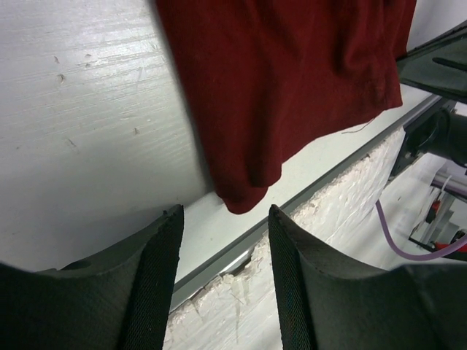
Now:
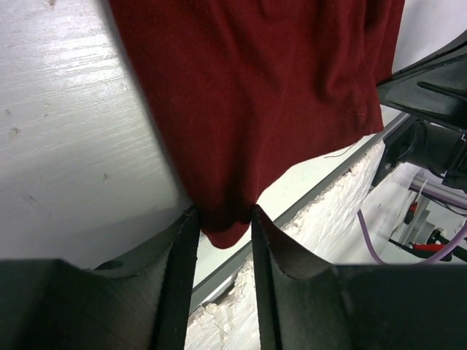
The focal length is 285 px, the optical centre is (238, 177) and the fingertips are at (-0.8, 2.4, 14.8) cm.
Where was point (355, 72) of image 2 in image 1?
[374, 46]
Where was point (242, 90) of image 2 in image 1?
[262, 55]
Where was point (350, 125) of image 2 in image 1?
[368, 99]
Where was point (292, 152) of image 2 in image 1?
[311, 126]
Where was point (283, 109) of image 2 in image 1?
[302, 80]
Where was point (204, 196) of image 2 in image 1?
[223, 160]
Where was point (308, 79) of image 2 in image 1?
[326, 52]
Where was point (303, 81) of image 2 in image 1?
[321, 54]
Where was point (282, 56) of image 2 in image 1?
[301, 24]
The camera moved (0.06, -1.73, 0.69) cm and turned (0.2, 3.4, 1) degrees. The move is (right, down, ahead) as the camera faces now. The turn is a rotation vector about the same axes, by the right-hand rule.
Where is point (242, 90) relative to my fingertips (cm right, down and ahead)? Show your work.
Same point in image 1: (262, 55)
Lens distortion: small
Without the rotation = (262, 55) rotated by (-0.2, -3.4, -1) degrees = (243, 56)
Disparity in y = 56 - 90 = -34 px
Pixels from centre = 56 - 177 = -121 px
Depth = (focal length * move down - pixels from centre * move ahead) / disparity = (285 * (-1.73) - (-121) * 0.69) / (-34) = (-493.05 - (-83.49)) / (-34) = -409.56 / (-34) = 12.0 cm
Right of the camera = (x - centre x) * depth / focal length = (242 - 238) * 12.0 / 285 = 0.2 cm
Down from the camera = (y - centre y) * depth / focal length = (90 - 177) * 12.0 / 285 = -3.7 cm
Offset = (right, down, depth) - fingertips = (0.2, -3.7, 12.0) - (-0.8, 2.4, 14.8) = (1.0, -6.1, -2.8) cm
Between the fingers? no
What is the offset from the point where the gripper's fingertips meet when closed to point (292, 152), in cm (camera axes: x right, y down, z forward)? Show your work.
Same point in image 1: (311, 126)
Lens distortion: small
Without the rotation = (311, 126) rotated by (-0.2, -3.4, -1) degrees = (292, 127)
Disparity in y = 127 - 152 = -25 px
Pixels from centre = 127 - 177 = -50 px
Depth = (focal length * move down - pixels from centre * move ahead) / disparity = (285 * (-1.73) - (-50) * 0.69) / (-25) = (-493.05 - (-34.5)) / (-25) = -458.55 / (-25) = 18.3 cm
Right of the camera = (x - centre x) * depth / focal length = (292 - 238) * 18.3 / 285 = 3.5 cm
Down from the camera = (y - centre y) * depth / focal length = (152 - 177) * 18.3 / 285 = -1.6 cm
Offset = (right, down, depth) - fingertips = (3.5, -1.6, 18.3) - (-0.8, 2.4, 14.8) = (4.3, -4.0, 3.5) cm
Between the fingers? no
